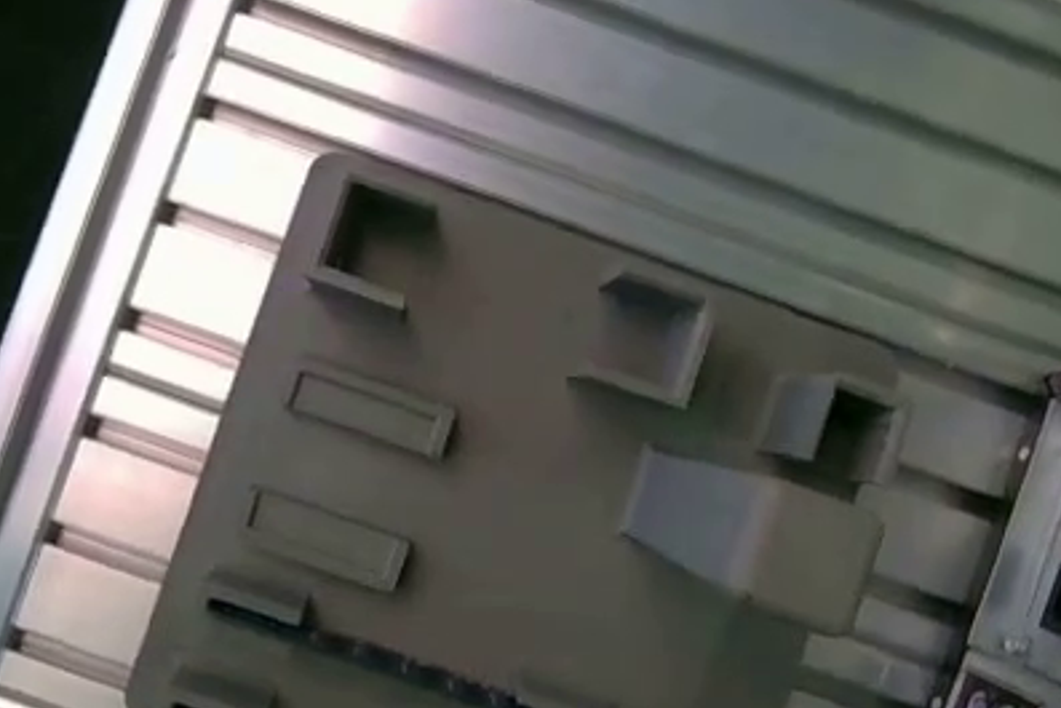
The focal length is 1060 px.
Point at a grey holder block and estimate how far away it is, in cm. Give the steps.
Pixel: (789, 549)
Endpoints: (728, 592), (770, 477)
Size in pixels = √((770 - 728)² + (592 - 477)²) = 122 px
Physical size ≈ 2.7 cm
Distance from the camera = focal length × physical size / size in pixels = 1060 × 2.7 / 122 = 23.5 cm
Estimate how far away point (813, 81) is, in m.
0.375
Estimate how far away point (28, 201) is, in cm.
116.2
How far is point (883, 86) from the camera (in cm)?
37.5
